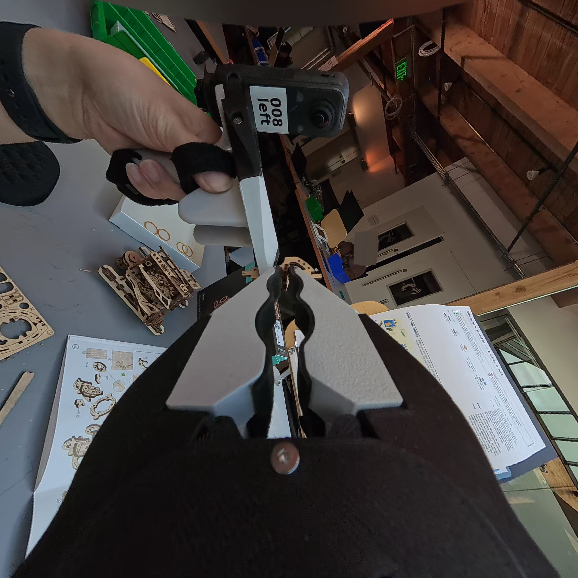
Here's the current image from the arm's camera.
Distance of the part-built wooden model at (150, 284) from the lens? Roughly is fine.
roughly 1ft
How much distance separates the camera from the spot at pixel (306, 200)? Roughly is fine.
roughly 8ft
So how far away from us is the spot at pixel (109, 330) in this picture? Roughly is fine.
roughly 1ft
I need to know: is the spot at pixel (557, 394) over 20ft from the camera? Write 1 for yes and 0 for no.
0
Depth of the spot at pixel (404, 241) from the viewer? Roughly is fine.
roughly 15ft
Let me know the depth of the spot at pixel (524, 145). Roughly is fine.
roughly 11ft
